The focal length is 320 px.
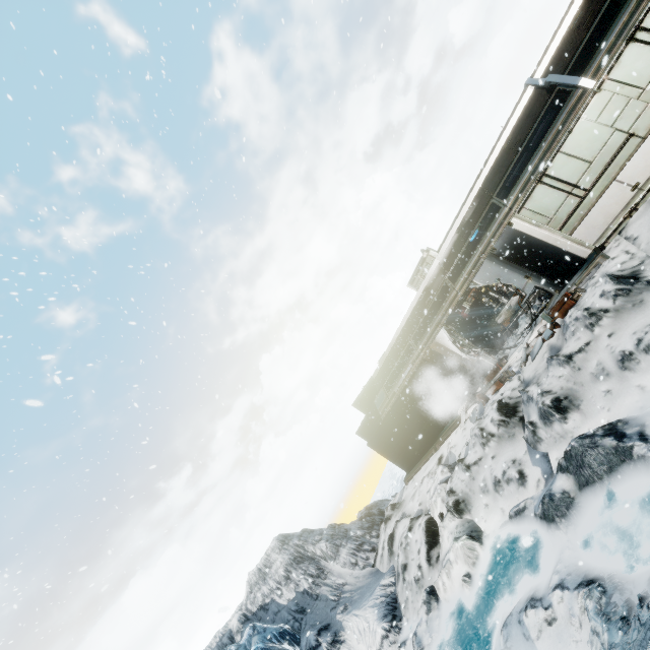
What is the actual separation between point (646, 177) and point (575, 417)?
23.8 ft

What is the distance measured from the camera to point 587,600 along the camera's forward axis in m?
5.33

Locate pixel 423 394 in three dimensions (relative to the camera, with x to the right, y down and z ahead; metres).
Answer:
(4.83, 3.43, 16.02)

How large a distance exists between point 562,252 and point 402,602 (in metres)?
13.7

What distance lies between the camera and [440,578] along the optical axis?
9938 millimetres

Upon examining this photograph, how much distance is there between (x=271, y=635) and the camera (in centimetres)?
1481

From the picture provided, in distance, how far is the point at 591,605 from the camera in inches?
207

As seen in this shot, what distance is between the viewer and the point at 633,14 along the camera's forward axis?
848 centimetres

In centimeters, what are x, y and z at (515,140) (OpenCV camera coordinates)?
(717, -694, 1224)

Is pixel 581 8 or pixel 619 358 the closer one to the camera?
pixel 619 358

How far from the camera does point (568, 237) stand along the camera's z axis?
35.6 ft

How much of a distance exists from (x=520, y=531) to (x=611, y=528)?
8.95 feet

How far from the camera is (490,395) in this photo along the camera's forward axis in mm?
12945

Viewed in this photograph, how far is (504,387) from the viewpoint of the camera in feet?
39.2

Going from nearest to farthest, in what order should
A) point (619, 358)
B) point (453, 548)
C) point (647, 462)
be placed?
1. point (647, 462)
2. point (619, 358)
3. point (453, 548)

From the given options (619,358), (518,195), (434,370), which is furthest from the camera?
(434,370)

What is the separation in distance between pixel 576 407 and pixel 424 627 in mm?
7932

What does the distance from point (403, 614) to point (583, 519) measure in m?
8.42

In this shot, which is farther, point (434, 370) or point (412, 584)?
point (434, 370)

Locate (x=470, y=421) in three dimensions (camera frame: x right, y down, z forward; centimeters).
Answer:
(615, 409, 1371)

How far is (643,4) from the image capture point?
8289 mm

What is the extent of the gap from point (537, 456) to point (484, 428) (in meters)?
2.12

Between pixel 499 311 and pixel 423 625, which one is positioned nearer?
pixel 423 625
